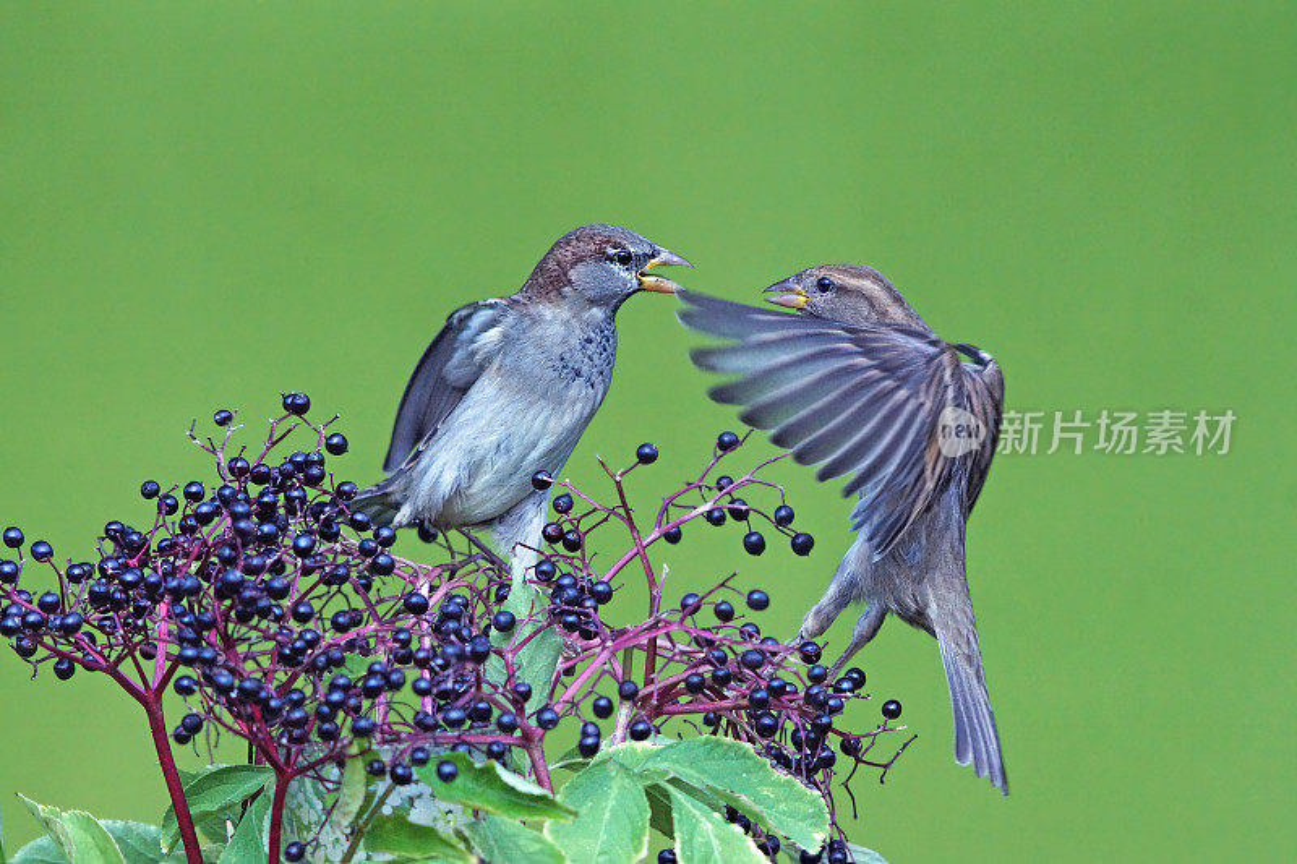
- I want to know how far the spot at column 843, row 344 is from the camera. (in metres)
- 0.733m
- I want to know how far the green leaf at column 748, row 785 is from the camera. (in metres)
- 0.546m
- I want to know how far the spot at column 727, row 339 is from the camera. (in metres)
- 0.681m
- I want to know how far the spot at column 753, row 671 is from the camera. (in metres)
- 0.570m
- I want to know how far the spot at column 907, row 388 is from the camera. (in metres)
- 0.737m
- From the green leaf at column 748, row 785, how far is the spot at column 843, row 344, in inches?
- 9.0in
